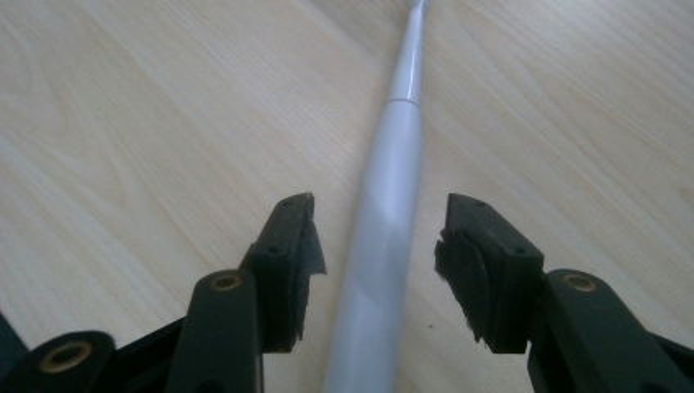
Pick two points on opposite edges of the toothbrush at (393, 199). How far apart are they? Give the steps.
Actual span ≈ 2.4 cm
Endpoints: (360, 193), (416, 204)
Span in pixels = √((416 - 360)² + (204 - 193)²) = 57 px
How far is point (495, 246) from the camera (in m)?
0.074
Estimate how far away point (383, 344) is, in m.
0.132
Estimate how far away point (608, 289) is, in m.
0.064
